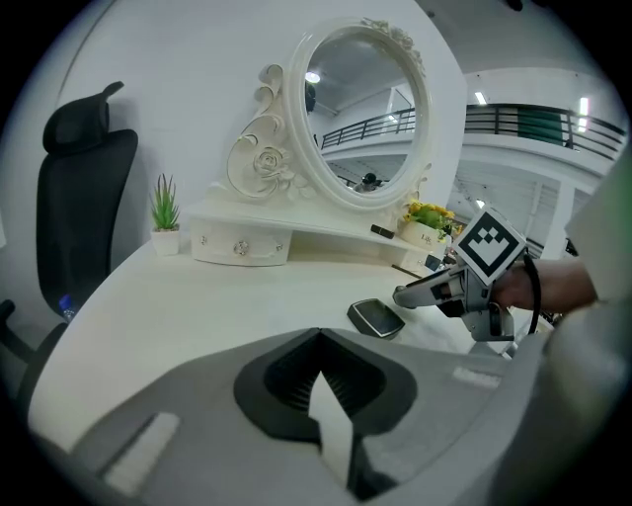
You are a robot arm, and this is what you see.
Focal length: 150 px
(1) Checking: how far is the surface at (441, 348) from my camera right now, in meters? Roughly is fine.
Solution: It's about 0.17m away.
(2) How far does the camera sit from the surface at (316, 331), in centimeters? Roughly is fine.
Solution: The depth is 10cm.
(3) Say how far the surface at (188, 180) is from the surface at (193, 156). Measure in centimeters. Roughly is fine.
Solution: About 5cm, straight-line.
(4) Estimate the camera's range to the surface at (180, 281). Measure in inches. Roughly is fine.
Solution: About 6in from the camera.
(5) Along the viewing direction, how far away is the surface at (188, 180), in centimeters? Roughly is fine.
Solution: I'd say 25cm.
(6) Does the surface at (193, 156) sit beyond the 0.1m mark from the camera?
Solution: yes
